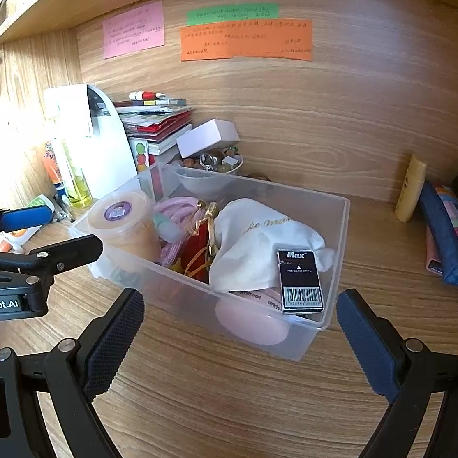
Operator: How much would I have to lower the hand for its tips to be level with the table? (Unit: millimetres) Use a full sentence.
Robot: The tool tip's height over the table is 103 mm.
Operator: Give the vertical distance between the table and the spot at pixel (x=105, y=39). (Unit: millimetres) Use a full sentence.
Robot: Measured up from the table, the spot at pixel (x=105, y=39) is at 290 mm.
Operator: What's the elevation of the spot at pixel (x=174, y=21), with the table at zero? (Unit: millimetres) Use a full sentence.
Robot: Relative to the table, the height of the spot at pixel (x=174, y=21) is 285 mm.
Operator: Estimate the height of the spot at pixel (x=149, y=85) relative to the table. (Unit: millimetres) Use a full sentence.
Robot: Relative to the table, the height of the spot at pixel (x=149, y=85) is 174 mm.
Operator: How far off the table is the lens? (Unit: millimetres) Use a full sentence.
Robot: The camera is 211 mm above the table.
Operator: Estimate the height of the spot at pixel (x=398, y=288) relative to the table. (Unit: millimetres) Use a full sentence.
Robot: Relative to the table, the height of the spot at pixel (x=398, y=288) is 0 mm.
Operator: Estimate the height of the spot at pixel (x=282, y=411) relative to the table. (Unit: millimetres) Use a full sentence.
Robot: Measured up from the table, the spot at pixel (x=282, y=411) is at 0 mm.
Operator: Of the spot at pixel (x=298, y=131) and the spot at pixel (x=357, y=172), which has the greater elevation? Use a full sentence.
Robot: The one that's higher is the spot at pixel (x=298, y=131).
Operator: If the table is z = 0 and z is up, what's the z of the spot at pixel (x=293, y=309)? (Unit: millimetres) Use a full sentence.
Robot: Measured up from the table, the spot at pixel (x=293, y=309) is at 80 mm.
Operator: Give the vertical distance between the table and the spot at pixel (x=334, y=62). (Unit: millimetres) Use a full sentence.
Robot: Relative to the table, the height of the spot at pixel (x=334, y=62) is 209 mm.
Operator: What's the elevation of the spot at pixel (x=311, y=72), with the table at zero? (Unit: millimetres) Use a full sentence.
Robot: Relative to the table, the height of the spot at pixel (x=311, y=72) is 190 mm.
